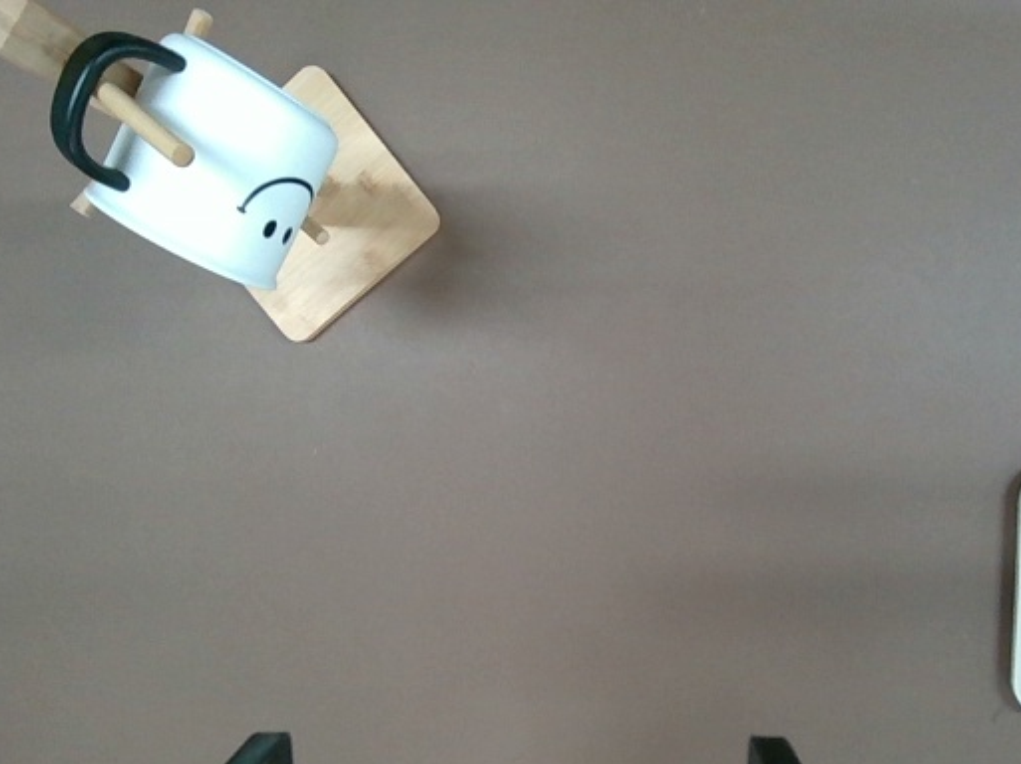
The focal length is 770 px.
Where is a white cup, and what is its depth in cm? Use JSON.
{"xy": [229, 209], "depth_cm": 36.1}
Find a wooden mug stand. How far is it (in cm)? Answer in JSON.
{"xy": [371, 217], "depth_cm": 61.9}
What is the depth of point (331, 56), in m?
0.61
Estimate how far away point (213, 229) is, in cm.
36.4
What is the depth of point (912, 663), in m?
0.66
